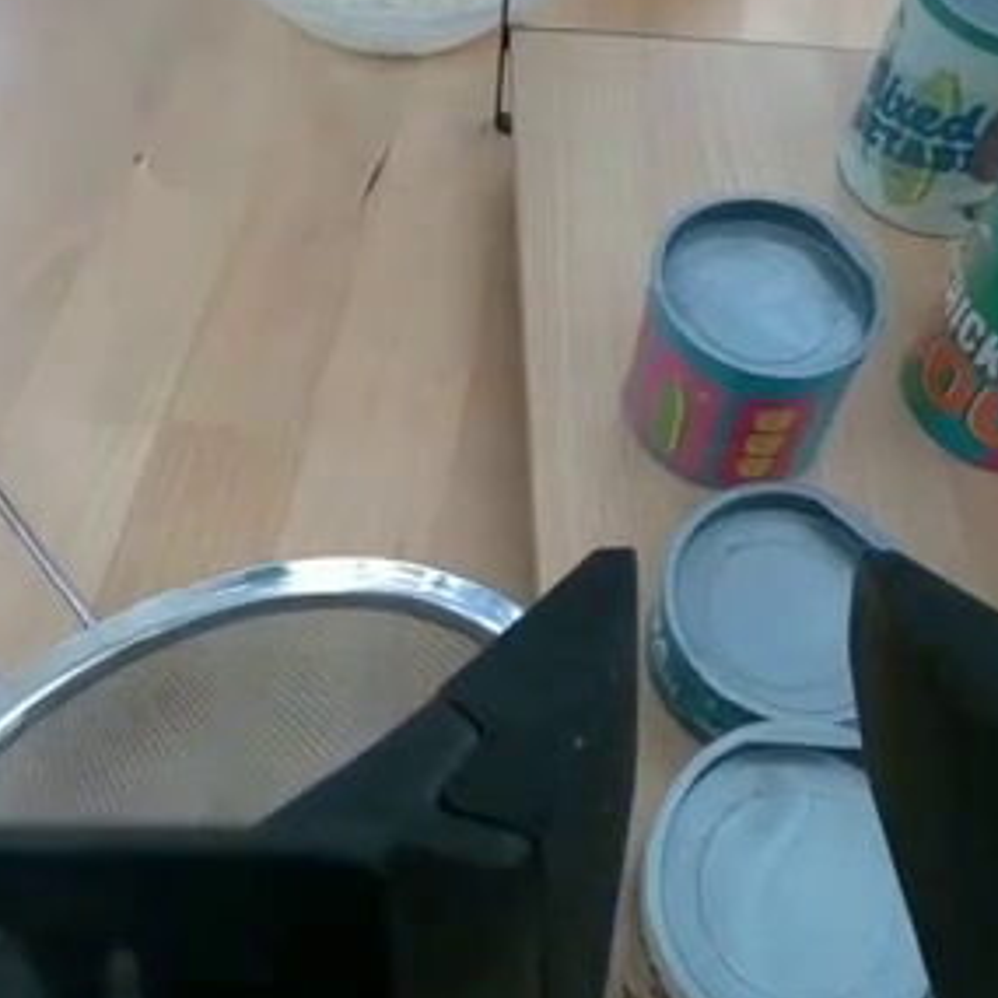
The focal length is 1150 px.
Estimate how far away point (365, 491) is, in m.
0.365
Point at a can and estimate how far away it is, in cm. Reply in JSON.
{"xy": [765, 299], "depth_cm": 31.8}
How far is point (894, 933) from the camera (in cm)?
22.4
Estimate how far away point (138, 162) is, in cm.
43.3
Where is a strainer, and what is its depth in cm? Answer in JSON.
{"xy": [229, 691], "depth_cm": 30.2}
